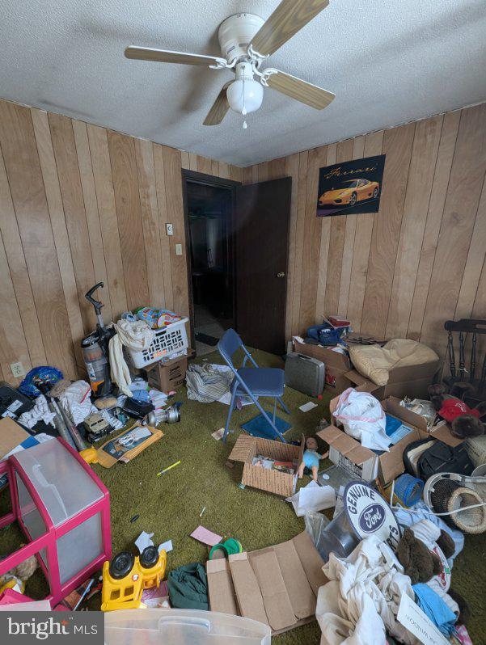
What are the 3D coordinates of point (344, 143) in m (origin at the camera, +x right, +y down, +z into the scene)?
(0.94, -1.66, 2.52)

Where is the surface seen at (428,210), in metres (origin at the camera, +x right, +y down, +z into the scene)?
(1.48, -0.90, 2.17)

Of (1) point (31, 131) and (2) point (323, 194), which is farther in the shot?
(2) point (323, 194)

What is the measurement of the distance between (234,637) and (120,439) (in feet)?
4.65

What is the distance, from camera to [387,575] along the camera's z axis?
0.99 m

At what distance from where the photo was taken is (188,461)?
1800mm

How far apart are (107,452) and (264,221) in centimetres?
274

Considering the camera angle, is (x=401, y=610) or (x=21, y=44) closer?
(x=401, y=610)

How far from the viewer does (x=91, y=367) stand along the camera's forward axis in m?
2.25

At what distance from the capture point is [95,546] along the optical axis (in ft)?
3.80

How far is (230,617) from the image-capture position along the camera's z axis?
811 millimetres

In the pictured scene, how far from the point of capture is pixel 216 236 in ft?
18.7

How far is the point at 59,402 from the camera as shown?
2057mm

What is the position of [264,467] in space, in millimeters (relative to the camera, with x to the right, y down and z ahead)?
(124, 855, 1601)

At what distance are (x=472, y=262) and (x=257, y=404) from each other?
192 cm

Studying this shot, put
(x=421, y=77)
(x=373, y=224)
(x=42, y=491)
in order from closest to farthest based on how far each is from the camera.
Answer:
1. (x=42, y=491)
2. (x=421, y=77)
3. (x=373, y=224)

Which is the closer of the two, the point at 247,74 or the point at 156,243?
the point at 247,74

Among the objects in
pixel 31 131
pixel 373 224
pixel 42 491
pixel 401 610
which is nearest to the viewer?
pixel 401 610

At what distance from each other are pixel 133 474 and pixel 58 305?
150cm

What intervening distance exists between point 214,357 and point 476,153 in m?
2.94

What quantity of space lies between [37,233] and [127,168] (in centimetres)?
98

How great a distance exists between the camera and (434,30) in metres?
1.24

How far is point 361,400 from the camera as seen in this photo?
181 cm
